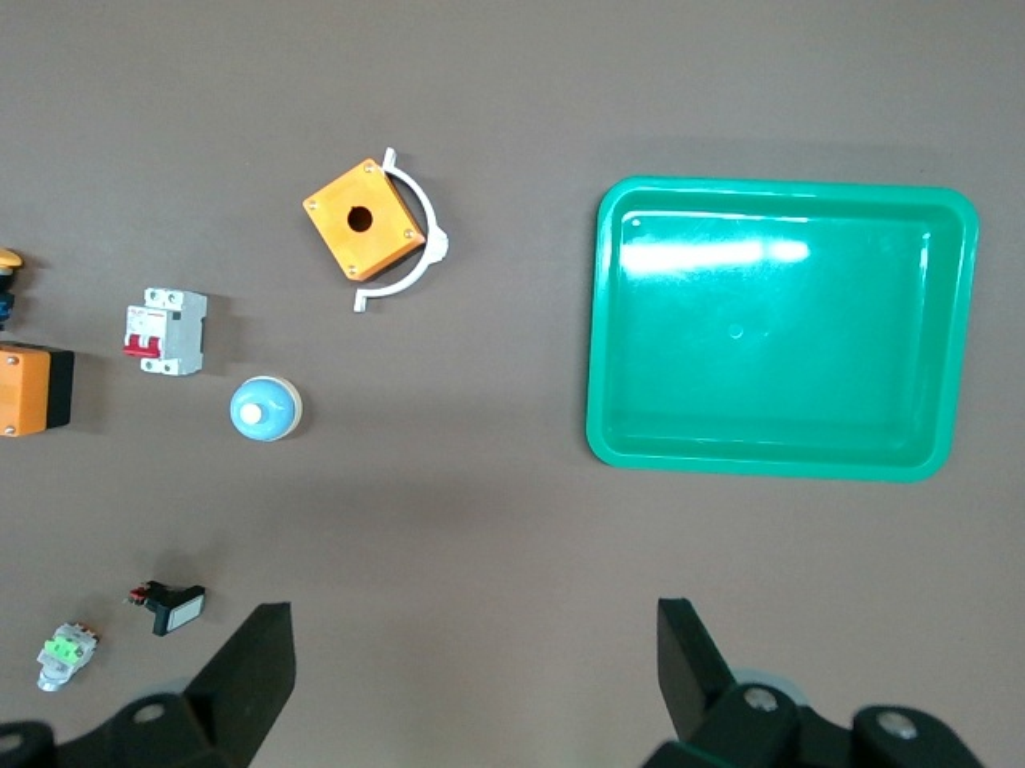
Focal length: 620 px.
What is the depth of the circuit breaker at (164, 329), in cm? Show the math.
Actual size ≈ 7.6 cm
Edges: (161, 373), (167, 290)
Size in the image = √((167 - 161)² + (373 - 290)²) = 83 px
Distance = focal length · actual size / size in the image = 620 · 7.6 / 83 = 56.8 cm
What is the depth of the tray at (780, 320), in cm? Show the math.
Actual size ≈ 33.3 cm
Edges: (593, 318), (964, 337)
Size in the image = √((964 - 593)² + (337 - 318)²) = 371 px
Distance = focal length · actual size / size in the image = 620 · 33.3 / 371 = 55.6 cm
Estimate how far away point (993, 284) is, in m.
0.565
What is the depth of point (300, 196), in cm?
58.5
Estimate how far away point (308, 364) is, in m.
0.604
